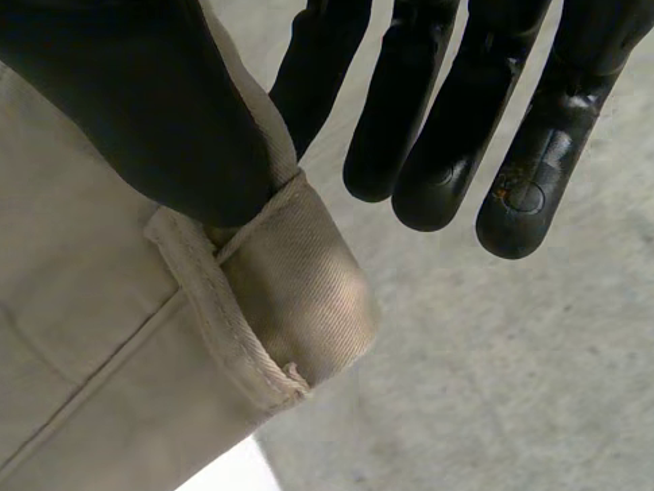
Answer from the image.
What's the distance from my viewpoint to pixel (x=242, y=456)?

The depth is 684 millimeters.

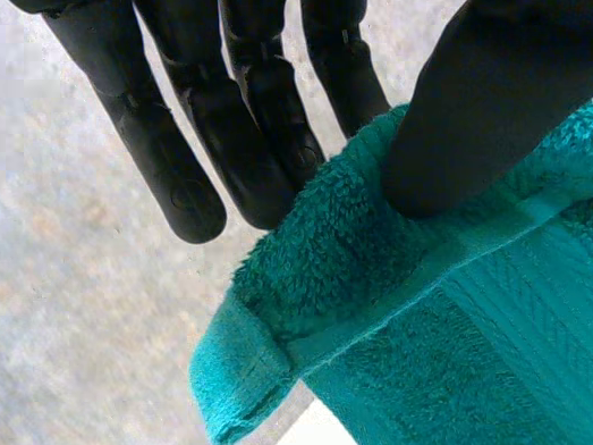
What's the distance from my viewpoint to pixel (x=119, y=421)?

The depth is 591 millimeters.

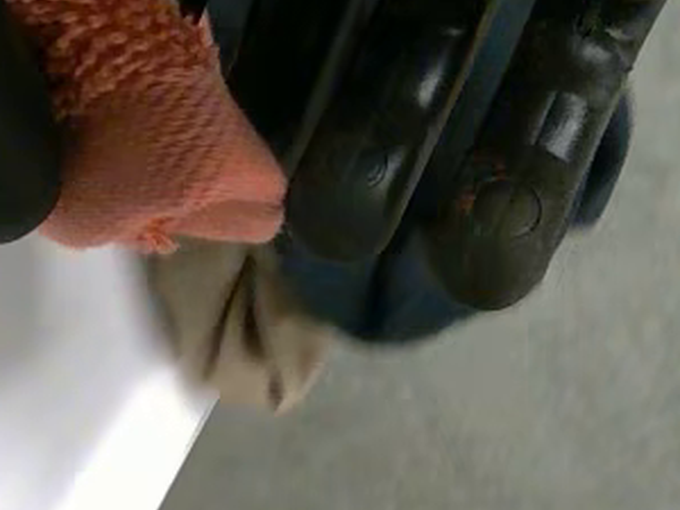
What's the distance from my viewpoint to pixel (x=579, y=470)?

The depth is 792 millimeters.

